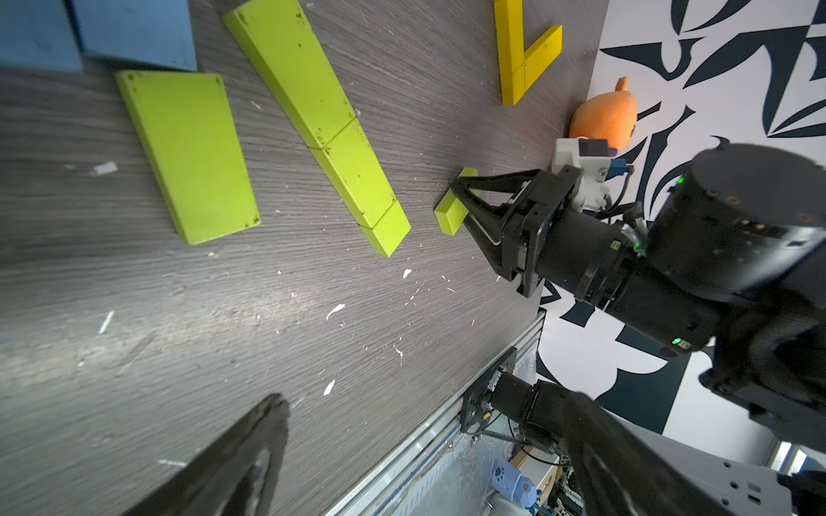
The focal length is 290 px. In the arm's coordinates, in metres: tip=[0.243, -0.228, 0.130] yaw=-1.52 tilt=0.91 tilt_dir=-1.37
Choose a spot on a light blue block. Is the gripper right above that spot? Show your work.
Light blue block: at (133, 31)
Spot straight below the gripper: (259, 299)
Gap right in the image ≈ -0.025 m
Gap up in the image ≈ 0.110 m
Image right, in the arm's axes = (cos(yaw), sin(yaw)) = (cos(-1.52), sin(-1.52)) = (0.051, -0.999)
Image up, in the arm's axes = (-sin(yaw), cos(yaw)) = (0.999, 0.051)
Move = gap right × image right + gap up × image up = -0.025 × (0.051, -0.999) + 0.110 × (0.999, 0.051) = (0.109, 0.031) m
Target = tip + move = (0.243, -0.228) + (0.109, 0.031) = (0.352, -0.197) m
Distance to move = √(0.109² + 0.031²) = 0.113 m
Lined up (within 0.02 m)? 0.113 ≥ 0.02, so no
